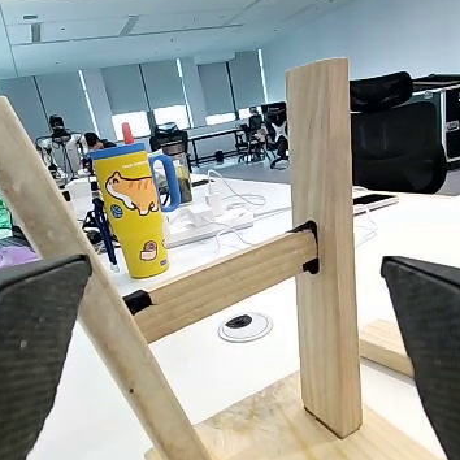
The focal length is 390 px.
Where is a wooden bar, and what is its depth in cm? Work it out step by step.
Pixel: (316, 87)
Endpoints: (316, 62), (331, 430)
Span in the image = √((331 - 316)² + (430 - 62)²) = 368 px
Physical span ≈ 20.8 cm
Distance from the camera = focal length · physical span / span in the image = 390 · 20.8 / 368 = 22.0 cm
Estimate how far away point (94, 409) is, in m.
0.329
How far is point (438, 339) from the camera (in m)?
0.073
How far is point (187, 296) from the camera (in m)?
0.191
